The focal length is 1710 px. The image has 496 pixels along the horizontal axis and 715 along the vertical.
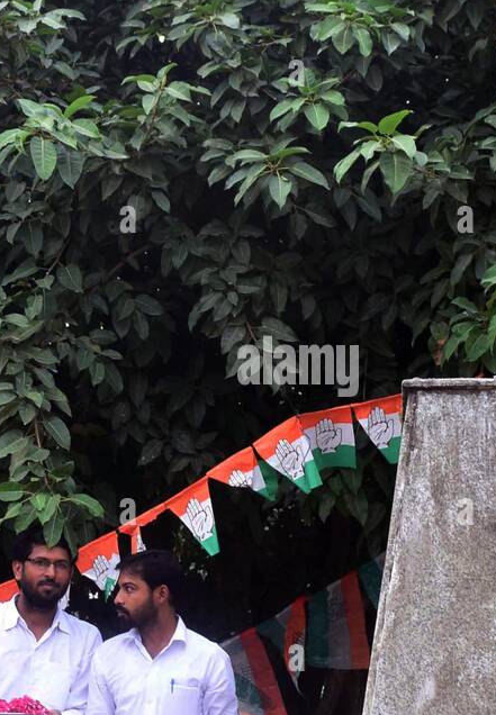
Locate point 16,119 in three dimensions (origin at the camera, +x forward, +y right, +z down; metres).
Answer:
(8.57, -1.15, -1.18)

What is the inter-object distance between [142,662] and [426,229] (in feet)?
8.97

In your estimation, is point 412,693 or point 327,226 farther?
point 327,226

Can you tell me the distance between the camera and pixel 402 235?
825 centimetres

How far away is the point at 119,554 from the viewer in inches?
295

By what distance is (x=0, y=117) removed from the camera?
8.67 m

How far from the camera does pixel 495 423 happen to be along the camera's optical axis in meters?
5.78

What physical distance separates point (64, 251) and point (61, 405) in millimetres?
909

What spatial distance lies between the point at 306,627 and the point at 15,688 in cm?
206

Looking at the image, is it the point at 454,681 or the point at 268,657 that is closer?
the point at 454,681

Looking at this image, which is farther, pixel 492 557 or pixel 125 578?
pixel 125 578

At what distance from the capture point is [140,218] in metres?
8.09

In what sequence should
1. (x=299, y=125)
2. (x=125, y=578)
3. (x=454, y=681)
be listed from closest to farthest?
(x=454, y=681)
(x=125, y=578)
(x=299, y=125)

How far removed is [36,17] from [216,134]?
3.45ft

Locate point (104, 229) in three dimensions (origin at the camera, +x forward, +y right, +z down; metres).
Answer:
(8.24, -0.69, -0.61)

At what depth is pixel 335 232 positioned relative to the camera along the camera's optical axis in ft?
27.4

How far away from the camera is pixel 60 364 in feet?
27.8

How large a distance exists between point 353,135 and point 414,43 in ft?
2.02

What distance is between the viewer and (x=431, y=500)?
5748 millimetres

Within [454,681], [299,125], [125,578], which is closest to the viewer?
[454,681]

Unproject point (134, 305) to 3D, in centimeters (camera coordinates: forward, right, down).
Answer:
(818, -54, -25)

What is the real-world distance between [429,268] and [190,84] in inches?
57.9

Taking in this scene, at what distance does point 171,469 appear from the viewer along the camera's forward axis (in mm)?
8360
